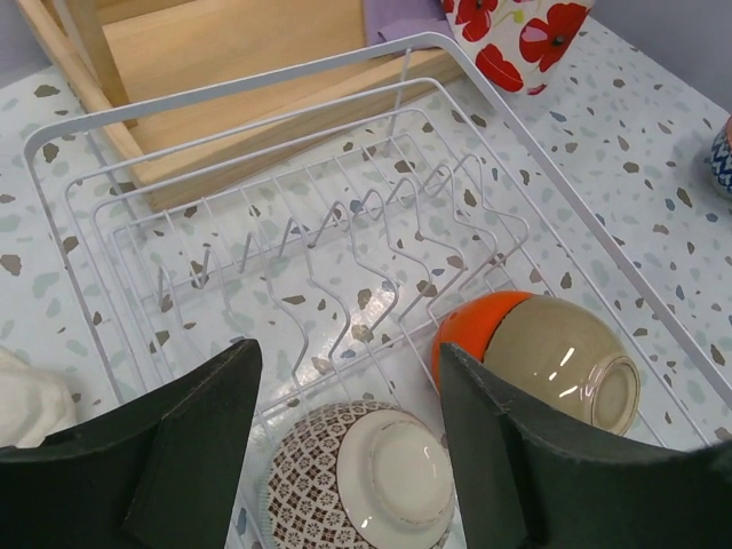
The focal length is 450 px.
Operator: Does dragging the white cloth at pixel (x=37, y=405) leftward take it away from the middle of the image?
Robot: yes
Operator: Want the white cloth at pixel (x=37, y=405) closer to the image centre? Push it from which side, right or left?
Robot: left
